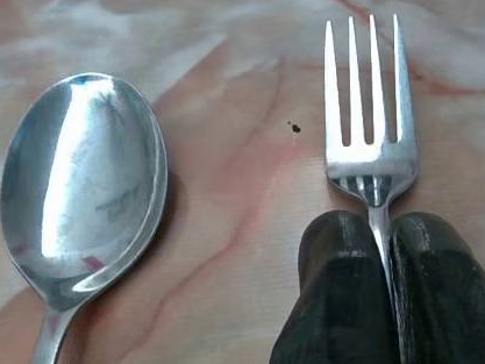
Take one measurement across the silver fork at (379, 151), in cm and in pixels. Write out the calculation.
Actual size ≈ 2.5 cm
Edge pixels: (325, 153), (416, 151)
Size in pixels = √((416 − 325)² + (153 − 151)²) = 91 px
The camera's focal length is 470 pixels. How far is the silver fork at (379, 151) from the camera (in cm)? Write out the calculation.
Distance from the camera = focal length × actual size ÷ size in pixels = 470 × 2.5 ÷ 91 = 12.9 cm
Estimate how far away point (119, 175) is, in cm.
11.3
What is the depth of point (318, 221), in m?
0.11
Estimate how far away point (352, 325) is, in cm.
6.6
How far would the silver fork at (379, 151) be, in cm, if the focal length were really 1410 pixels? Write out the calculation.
Distance from the camera = focal length × actual size ÷ size in pixels = 1410 × 2.5 ÷ 91 = 38.7 cm
